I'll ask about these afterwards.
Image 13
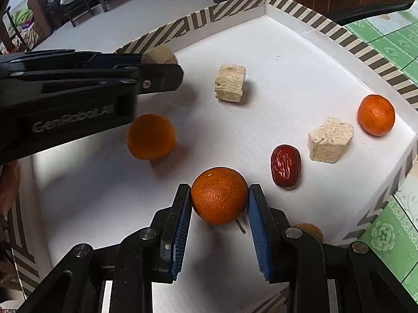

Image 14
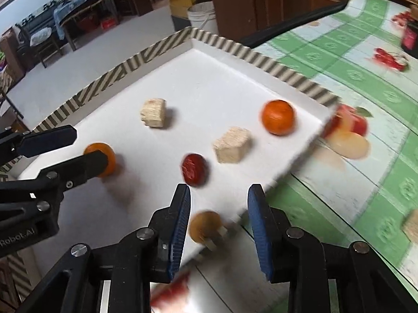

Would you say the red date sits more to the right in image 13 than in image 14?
Yes
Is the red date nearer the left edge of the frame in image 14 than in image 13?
Yes
